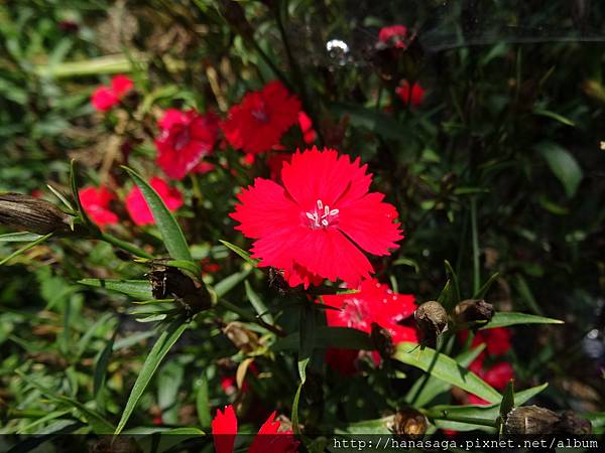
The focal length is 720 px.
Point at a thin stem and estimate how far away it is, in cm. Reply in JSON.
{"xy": [475, 246], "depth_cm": 18.3}
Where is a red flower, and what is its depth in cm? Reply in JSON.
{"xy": [317, 219], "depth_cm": 14.6}
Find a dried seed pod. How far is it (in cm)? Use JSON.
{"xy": [178, 288], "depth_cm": 14.0}
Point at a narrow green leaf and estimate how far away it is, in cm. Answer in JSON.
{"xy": [150, 368], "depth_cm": 14.0}
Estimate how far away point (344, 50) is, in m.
0.207
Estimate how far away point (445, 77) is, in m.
0.211
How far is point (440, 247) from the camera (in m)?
0.214
